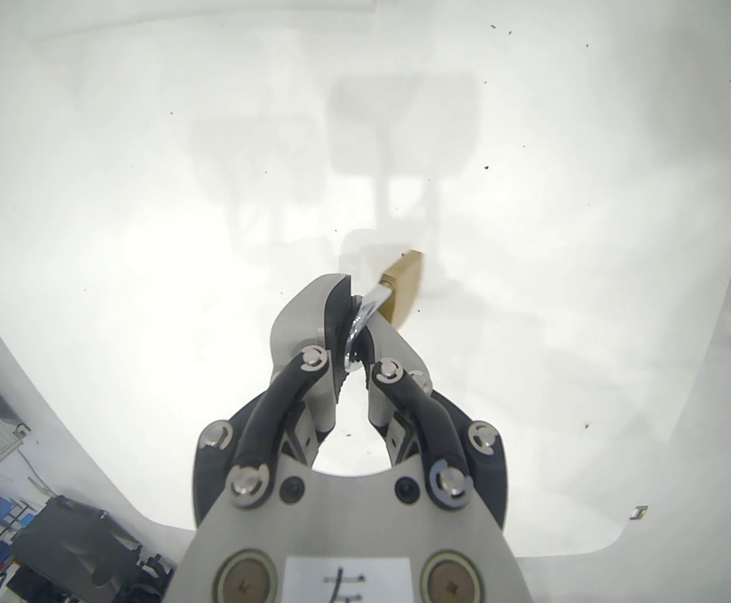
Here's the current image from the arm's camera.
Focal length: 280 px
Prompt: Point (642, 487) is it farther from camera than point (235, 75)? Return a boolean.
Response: true

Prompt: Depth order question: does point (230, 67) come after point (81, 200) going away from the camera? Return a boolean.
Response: false

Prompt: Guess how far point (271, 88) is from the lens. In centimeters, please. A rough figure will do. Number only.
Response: 13

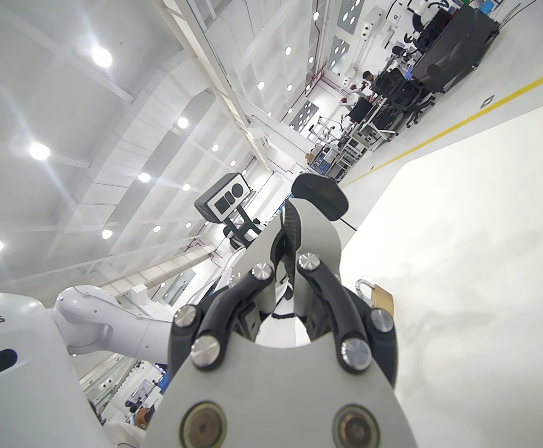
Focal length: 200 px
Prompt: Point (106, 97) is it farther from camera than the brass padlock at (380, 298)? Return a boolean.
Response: true

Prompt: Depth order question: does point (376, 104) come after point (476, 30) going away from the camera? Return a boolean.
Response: true

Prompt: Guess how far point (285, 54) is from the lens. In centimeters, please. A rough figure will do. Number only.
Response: 537

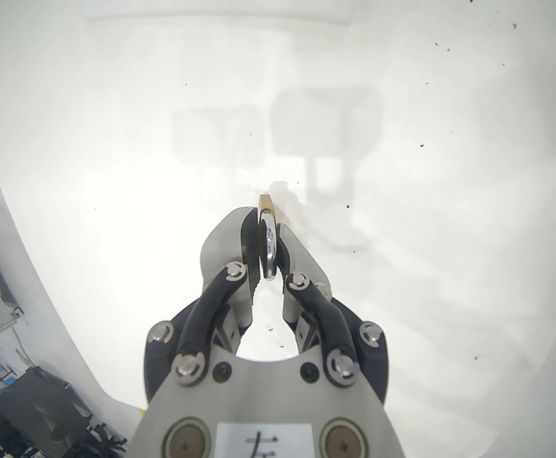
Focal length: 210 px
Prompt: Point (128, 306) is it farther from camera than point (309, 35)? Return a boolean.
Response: true

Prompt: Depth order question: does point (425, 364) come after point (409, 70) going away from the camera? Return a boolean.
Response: true

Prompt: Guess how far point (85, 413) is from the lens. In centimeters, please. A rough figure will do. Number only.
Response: 282

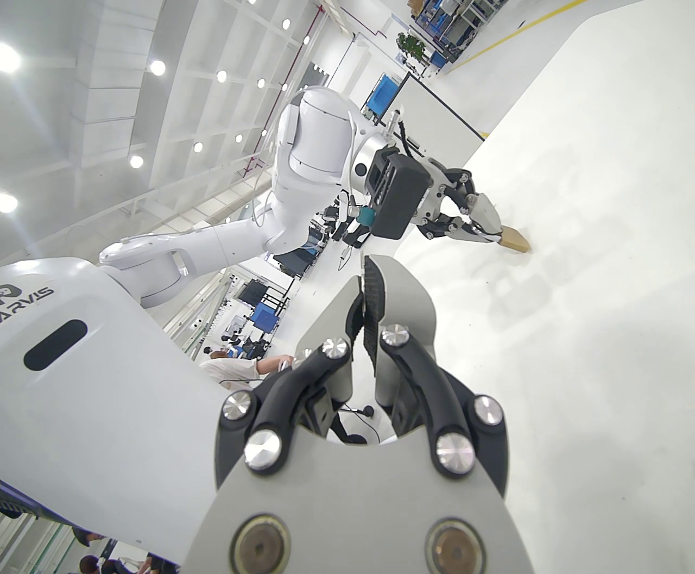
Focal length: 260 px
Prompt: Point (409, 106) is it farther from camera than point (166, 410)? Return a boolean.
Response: true

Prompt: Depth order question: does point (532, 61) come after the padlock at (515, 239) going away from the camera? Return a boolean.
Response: true

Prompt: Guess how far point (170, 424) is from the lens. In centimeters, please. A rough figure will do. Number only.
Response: 30

